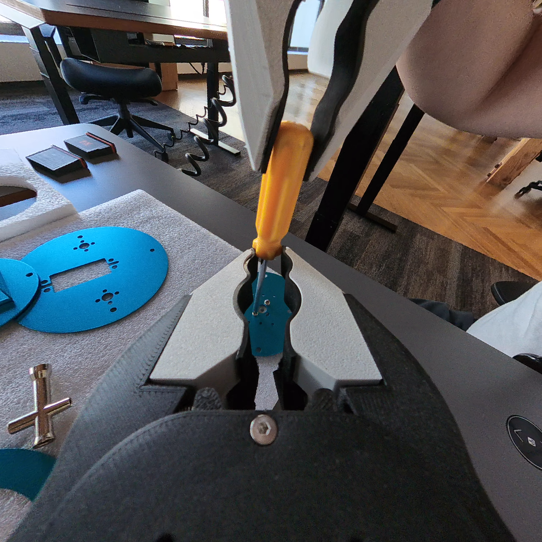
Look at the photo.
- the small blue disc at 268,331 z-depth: 19.1 centimeters
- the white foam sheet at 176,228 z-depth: 25.8 centimeters
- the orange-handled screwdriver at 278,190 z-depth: 9.7 centimeters
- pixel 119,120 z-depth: 153.8 centimeters
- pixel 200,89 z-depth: 302.0 centimeters
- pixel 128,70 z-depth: 143.3 centimeters
